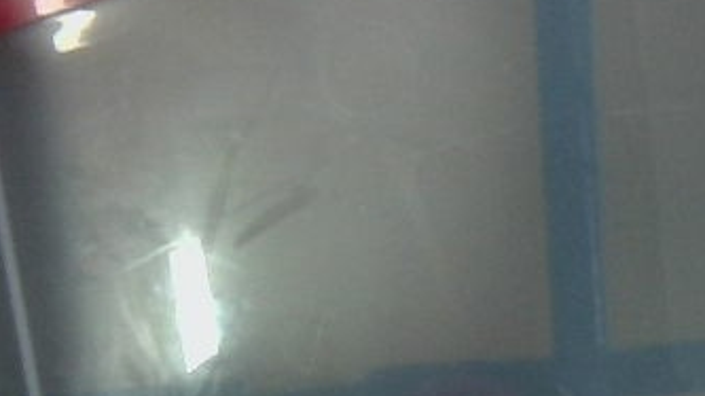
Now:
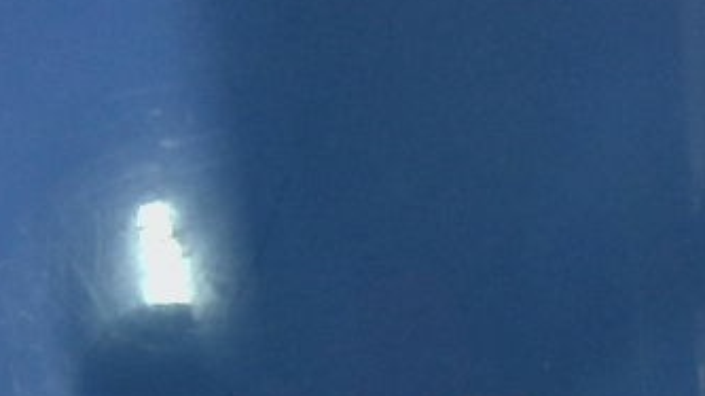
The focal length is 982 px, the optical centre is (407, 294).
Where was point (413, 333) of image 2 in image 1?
out of view
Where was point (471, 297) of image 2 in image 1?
out of view
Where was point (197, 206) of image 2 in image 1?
out of view
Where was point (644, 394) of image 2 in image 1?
out of view
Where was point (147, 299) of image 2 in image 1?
out of view
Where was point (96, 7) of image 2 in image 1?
out of view
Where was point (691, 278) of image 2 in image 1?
out of view
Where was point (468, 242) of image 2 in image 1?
out of view
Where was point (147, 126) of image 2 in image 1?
out of view
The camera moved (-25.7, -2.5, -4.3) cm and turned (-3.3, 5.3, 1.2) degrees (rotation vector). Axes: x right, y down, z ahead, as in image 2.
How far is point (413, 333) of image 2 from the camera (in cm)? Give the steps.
Match in image 1: out of view, so can't triangulate
Depth by eye ≈ 18.3 cm
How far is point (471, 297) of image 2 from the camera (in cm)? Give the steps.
Match in image 1: out of view, so can't triangulate
Depth by eye ≈ 18.3 cm
